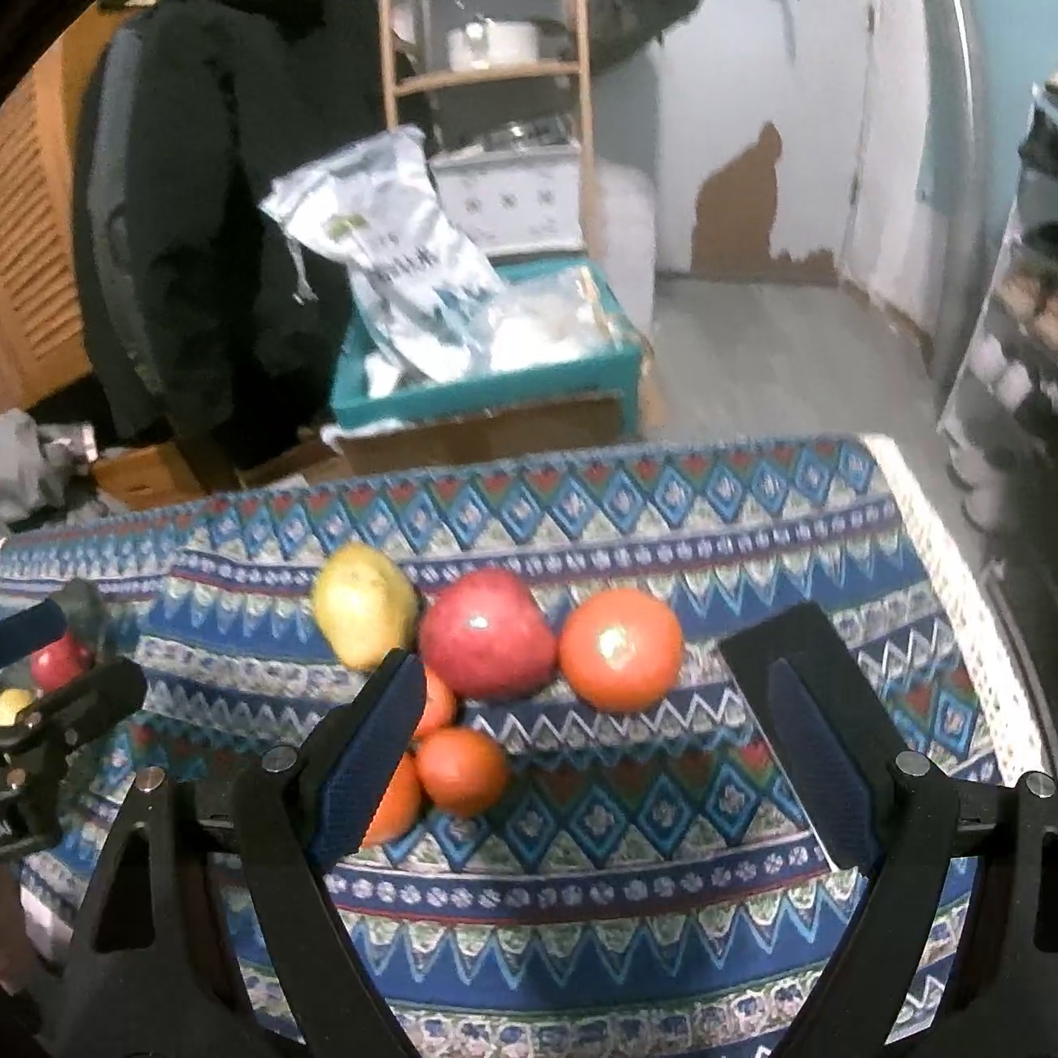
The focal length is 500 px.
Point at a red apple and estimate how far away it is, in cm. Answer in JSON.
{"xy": [484, 637], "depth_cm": 23.5}
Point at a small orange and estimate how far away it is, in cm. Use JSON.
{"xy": [619, 644], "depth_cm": 24.5}
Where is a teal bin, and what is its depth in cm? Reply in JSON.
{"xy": [615, 369], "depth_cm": 53.7}
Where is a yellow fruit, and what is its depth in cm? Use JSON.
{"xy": [362, 601], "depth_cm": 25.4}
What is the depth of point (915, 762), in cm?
6.6
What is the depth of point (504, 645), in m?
0.236
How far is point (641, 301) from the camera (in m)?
1.132
